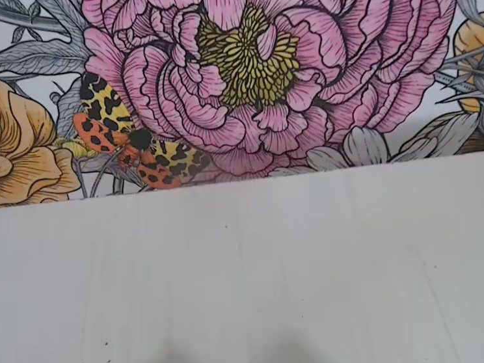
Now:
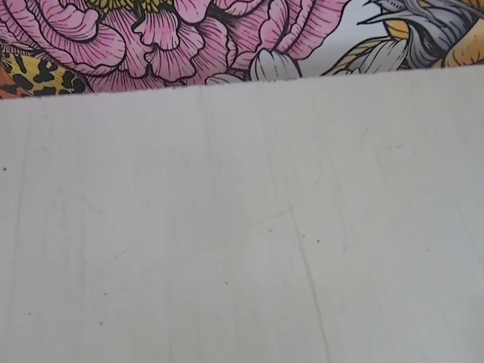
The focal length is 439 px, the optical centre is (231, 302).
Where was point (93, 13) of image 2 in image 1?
[223, 109]
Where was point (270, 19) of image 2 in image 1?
[362, 105]
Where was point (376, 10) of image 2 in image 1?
[451, 92]
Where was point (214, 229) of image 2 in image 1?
[364, 260]
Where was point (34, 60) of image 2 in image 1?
[174, 144]
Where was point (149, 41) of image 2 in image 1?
[264, 126]
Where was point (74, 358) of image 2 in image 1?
[290, 336]
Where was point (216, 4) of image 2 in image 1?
[319, 96]
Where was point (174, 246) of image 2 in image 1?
[340, 271]
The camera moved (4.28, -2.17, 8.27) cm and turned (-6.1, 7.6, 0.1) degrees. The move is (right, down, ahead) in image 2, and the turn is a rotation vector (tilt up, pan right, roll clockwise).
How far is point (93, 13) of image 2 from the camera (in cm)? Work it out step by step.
Same point in image 1: (223, 109)
Lens distortion: small, but non-square pixels can throw off triangulation
Depth by eye ≈ 35.1 cm
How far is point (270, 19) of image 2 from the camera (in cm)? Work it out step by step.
Same point in image 1: (362, 105)
Lens distortion: small, but non-square pixels can throw off triangulation
Depth by eye ≈ 35.3 cm
